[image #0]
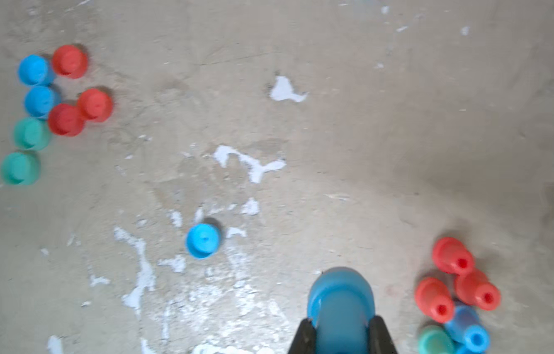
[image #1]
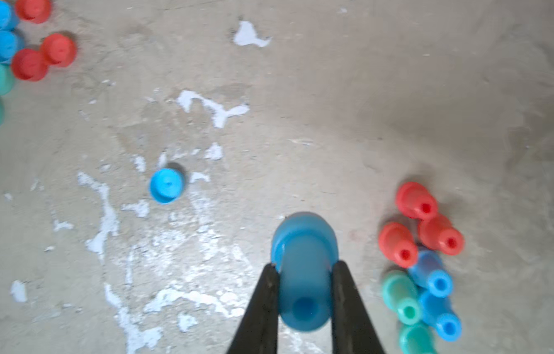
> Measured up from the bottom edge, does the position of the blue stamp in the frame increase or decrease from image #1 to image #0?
decrease
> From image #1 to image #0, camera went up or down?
up
